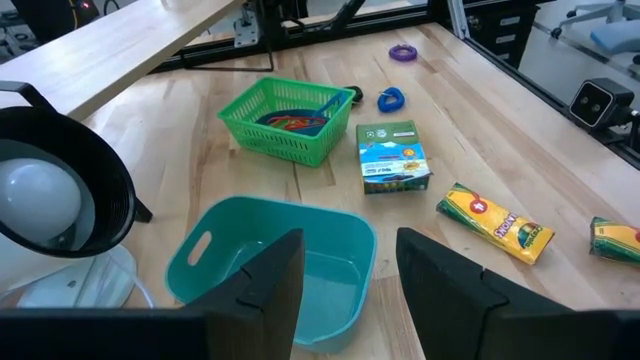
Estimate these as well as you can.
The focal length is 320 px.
The real-world width of the yellow crayon packet at column 523, row 238 is close to 34 mm.
The true width of the crayon box at column 394, row 168 is 71 mm.
Depth-wise, of the yellow crayon packet at column 523, row 238 and the crayon box at column 394, row 168, the nearer is the yellow crayon packet.
